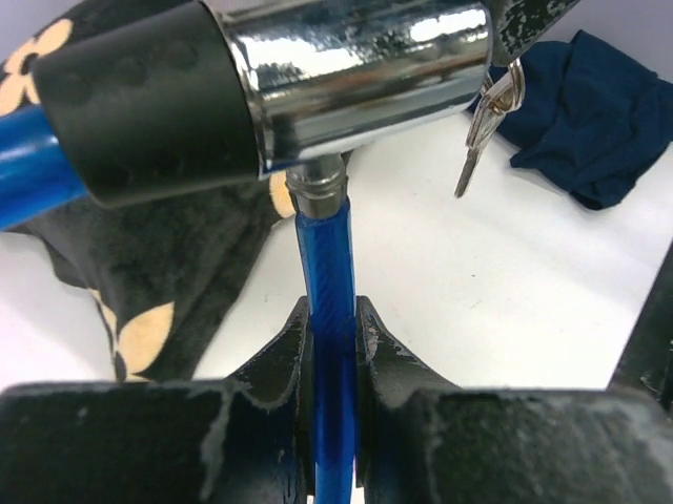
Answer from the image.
The camera sees pixel (x=441, y=247) at a depth of 17 inches.
The camera sees pixel (x=451, y=221) at a depth of 18 inches.
The camera sees pixel (x=453, y=372) at a depth of 15 inches.
The camera sees pixel (x=353, y=90) at a depth of 3 inches.
The camera sees pixel (x=222, y=202) at a depth of 15 inches.
The camera sees pixel (x=326, y=95) at a depth of 3 inches.
The estimated depth of pixel (x=557, y=101) from the camera is 19 inches.
Pixel (x=222, y=202) and pixel (x=326, y=95) are 13 inches apart.
